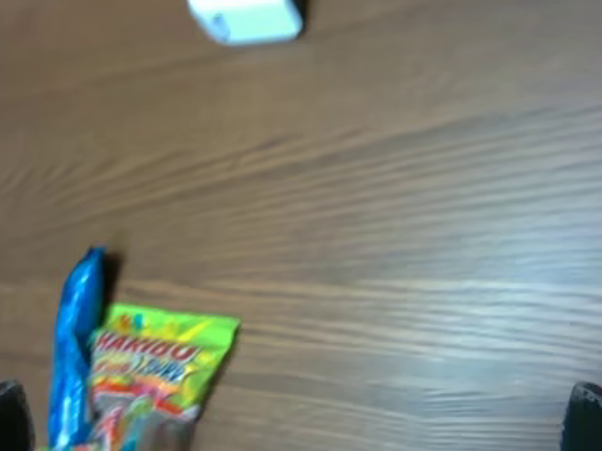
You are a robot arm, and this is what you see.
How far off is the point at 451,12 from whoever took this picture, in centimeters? 42.1 centimeters from the camera.
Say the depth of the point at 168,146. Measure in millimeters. The depth is 513 millimeters.
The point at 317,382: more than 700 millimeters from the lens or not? no
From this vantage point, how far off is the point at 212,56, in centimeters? It's 51.2 centimeters away.
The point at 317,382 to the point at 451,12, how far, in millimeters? It's about 299 millimeters.
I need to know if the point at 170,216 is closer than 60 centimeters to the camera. yes
